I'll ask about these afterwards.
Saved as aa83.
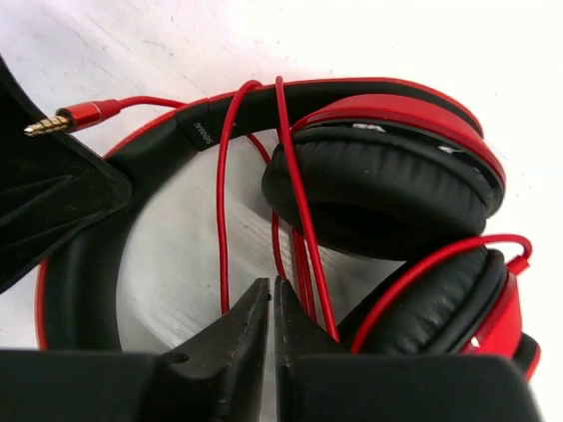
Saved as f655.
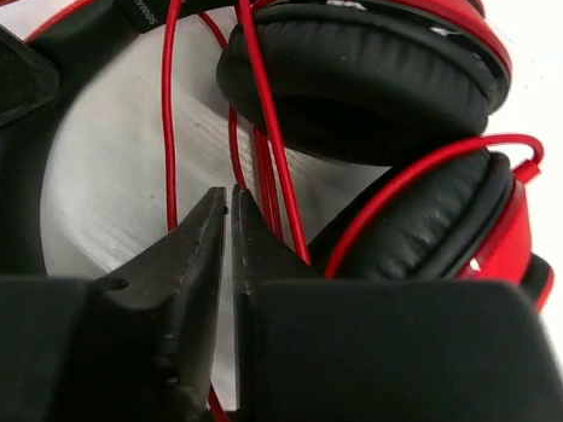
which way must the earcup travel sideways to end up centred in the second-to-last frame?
left

